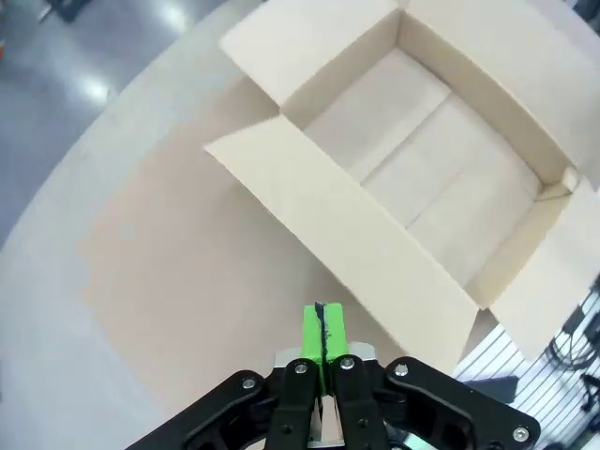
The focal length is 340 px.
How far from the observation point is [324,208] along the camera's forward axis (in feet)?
1.11

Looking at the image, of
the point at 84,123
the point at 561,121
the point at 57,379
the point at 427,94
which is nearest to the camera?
the point at 561,121

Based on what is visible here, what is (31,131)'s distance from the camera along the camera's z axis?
1650 millimetres

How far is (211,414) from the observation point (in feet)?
0.28

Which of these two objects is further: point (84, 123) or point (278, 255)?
point (84, 123)

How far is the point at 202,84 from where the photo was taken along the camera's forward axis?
1431 mm

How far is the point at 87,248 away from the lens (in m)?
0.54

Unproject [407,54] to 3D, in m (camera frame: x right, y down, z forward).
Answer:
(0.186, -0.295, 0.503)

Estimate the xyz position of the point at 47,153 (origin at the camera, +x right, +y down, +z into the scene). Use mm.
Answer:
(-1500, -452, 1607)

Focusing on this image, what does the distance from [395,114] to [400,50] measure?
130mm

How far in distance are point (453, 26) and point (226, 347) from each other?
590 mm

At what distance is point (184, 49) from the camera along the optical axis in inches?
57.46

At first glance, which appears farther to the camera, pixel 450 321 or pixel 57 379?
pixel 57 379

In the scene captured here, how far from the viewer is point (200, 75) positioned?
4.716 ft

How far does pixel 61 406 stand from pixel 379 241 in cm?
196.4

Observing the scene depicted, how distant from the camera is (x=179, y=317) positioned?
0.51m

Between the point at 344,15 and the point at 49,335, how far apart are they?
1913mm

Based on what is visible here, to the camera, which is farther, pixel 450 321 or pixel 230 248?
pixel 230 248

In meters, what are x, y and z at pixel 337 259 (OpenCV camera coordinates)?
(0.036, 0.028, 0.305)

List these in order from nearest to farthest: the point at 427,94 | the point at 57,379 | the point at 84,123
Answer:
the point at 427,94 → the point at 57,379 → the point at 84,123

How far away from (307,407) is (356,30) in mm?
457

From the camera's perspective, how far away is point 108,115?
1.47m

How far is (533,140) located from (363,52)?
0.28 meters
